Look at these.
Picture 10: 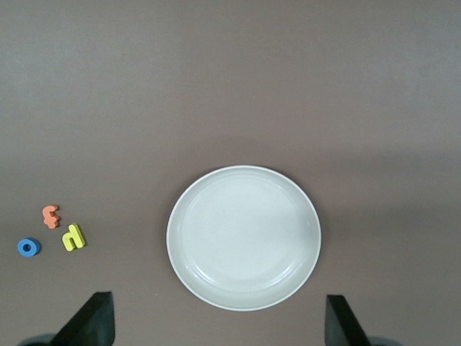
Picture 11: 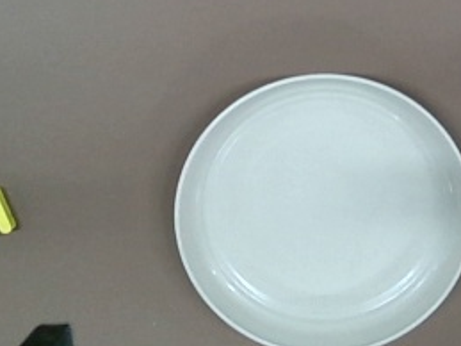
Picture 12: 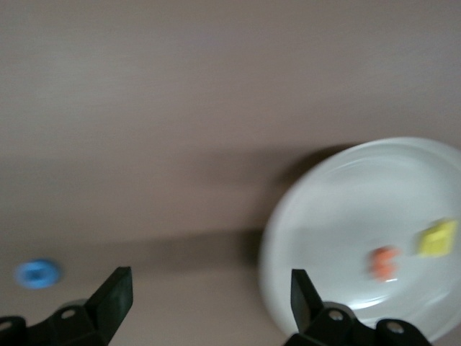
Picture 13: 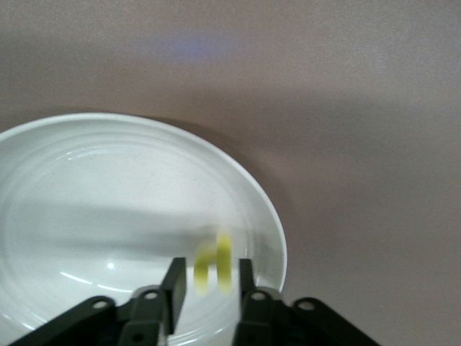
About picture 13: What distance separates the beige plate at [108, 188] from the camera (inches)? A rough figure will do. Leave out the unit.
6
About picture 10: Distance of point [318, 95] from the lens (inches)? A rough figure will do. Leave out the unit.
18
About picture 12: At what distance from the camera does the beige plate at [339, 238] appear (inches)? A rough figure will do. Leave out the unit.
10
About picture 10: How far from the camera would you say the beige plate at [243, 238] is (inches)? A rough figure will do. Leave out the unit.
19
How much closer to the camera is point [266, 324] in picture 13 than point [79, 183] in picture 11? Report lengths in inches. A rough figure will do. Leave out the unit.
16
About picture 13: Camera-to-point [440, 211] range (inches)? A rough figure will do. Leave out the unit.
8
